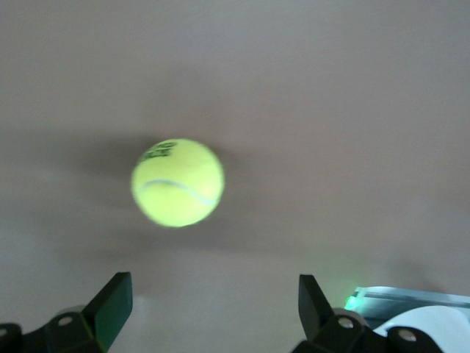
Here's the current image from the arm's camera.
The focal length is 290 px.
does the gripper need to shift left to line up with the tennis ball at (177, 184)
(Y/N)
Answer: Y
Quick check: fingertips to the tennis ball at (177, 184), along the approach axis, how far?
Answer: approximately 3.5 cm
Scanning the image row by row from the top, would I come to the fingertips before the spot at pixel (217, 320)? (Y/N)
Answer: Y
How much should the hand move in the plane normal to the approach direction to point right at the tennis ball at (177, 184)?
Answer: left: 2.9 cm; up: 5.2 cm
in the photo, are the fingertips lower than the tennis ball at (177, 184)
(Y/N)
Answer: Y
